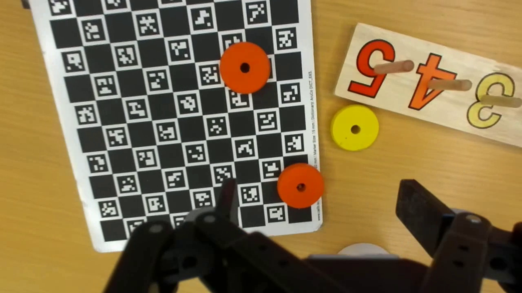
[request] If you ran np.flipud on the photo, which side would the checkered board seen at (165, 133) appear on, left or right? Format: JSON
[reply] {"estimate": "left"}
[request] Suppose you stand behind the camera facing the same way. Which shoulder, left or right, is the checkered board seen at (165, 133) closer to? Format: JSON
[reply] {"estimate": "left"}
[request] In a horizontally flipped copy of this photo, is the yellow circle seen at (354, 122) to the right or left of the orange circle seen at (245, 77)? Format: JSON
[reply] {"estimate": "left"}
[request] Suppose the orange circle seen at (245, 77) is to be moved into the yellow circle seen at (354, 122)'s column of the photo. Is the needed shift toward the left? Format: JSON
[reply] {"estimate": "no"}
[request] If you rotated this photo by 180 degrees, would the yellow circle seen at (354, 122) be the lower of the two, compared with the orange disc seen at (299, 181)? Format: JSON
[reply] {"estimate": "yes"}
